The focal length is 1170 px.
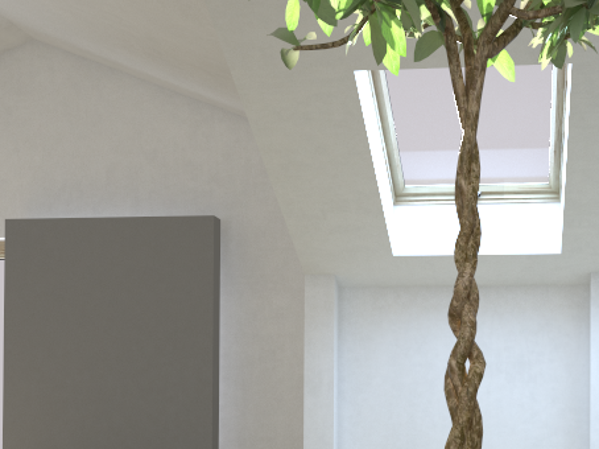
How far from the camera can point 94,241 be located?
8.82 meters

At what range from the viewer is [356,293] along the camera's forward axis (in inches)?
309

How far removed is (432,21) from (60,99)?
811 centimetres

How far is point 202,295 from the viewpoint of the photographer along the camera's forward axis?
28.2 ft

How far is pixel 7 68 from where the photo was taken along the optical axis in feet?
31.2

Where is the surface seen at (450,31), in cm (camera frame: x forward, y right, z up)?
(167, 21, 27)

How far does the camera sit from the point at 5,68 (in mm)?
9504

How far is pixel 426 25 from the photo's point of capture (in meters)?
1.95

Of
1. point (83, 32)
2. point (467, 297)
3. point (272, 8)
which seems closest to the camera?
point (467, 297)

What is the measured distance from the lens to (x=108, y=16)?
733 centimetres

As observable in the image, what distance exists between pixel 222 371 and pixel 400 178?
235cm

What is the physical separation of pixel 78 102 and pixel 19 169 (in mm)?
697

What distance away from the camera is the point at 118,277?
344 inches

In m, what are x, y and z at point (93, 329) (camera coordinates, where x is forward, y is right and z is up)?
(8.72, -1.52, -0.78)

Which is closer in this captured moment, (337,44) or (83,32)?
(337,44)

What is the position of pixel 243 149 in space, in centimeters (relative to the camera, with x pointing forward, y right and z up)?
(904, -42, 55)

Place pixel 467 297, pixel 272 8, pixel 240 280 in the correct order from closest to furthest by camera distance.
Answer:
pixel 467 297
pixel 272 8
pixel 240 280

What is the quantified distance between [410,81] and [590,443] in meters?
2.57

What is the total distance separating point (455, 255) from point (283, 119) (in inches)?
185

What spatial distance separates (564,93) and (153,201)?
372 cm

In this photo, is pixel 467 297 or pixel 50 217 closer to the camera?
pixel 467 297

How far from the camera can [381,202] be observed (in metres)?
6.90

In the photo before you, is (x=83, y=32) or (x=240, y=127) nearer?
(x=83, y=32)
